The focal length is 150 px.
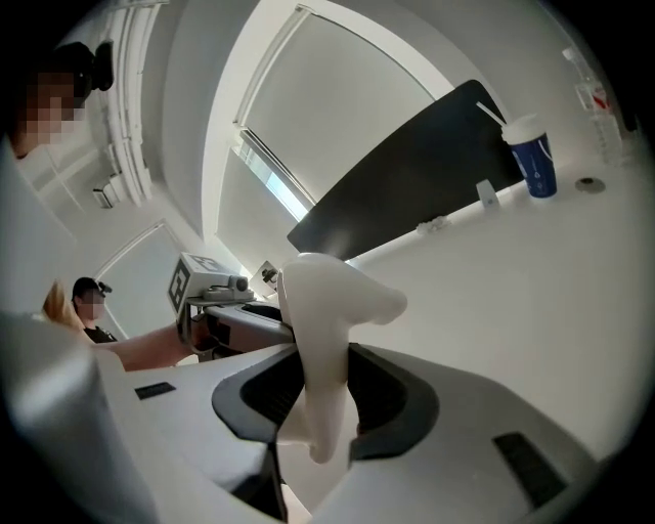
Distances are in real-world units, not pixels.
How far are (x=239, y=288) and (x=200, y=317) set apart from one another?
0.07 m

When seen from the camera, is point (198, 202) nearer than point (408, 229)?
No

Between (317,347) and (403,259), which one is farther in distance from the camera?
(403,259)

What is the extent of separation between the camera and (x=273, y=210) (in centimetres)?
93.3

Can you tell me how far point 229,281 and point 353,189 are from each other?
14.76 inches

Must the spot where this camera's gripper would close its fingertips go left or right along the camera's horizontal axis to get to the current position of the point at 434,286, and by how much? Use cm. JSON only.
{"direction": "right", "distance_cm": 20.4}

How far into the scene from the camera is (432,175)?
0.927 feet

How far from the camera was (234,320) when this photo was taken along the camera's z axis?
0.433 ft

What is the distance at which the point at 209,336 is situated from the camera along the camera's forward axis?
152 millimetres

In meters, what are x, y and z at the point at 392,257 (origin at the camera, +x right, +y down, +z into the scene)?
(0.185, -0.022, 0.418)

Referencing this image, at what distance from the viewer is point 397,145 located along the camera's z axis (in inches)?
10.95

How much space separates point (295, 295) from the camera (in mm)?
97

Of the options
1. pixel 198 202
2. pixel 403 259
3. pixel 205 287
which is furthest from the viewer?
pixel 198 202

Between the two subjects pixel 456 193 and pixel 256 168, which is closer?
pixel 456 193

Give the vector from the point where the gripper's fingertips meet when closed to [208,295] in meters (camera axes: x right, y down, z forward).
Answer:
(-0.141, -0.015, 0.058)

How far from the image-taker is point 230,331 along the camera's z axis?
0.13 meters

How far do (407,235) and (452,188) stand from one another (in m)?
0.18

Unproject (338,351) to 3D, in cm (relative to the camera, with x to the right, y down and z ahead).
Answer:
(0.7, 5.5, 9.1)

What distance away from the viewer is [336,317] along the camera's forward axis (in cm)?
9.4

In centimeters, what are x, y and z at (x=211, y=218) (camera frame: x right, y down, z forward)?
(-117.9, -47.8, 133.1)

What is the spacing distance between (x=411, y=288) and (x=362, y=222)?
25.1 centimetres

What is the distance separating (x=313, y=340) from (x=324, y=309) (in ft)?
0.07

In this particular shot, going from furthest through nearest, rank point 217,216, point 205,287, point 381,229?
point 217,216 > point 381,229 > point 205,287

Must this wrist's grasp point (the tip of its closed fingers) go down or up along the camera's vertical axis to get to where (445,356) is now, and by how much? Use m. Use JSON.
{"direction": "down", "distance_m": 0.067}

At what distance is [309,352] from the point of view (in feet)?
0.30

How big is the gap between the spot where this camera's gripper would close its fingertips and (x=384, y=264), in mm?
365

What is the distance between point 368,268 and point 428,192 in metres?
0.27
